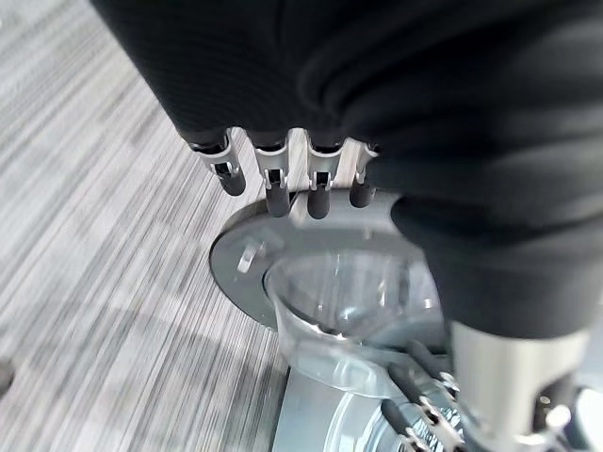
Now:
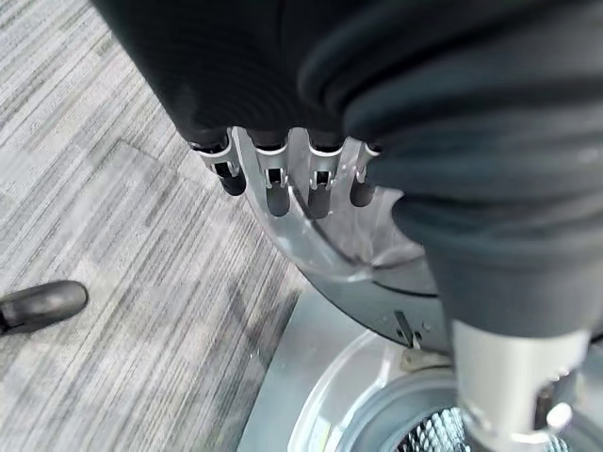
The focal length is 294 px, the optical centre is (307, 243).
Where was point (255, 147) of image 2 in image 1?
on the gripper
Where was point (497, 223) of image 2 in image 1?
on the gripper
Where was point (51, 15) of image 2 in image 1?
[93, 110]
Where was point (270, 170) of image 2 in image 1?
on the gripper
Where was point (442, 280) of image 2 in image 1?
on the gripper
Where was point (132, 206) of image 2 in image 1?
[176, 268]
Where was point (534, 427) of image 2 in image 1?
on the gripper
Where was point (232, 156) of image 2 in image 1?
on the gripper
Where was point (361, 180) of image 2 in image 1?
on the gripper
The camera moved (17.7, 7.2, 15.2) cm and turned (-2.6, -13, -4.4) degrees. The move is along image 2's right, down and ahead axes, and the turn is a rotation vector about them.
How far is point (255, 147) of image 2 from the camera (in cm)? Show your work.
Match in image 1: it moves with the camera, so can't triangulate
Estimated depth ≈ 13.6 cm
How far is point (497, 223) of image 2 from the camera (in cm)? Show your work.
Match in image 1: it moves with the camera, so can't triangulate
Estimated depth ≈ 5.2 cm
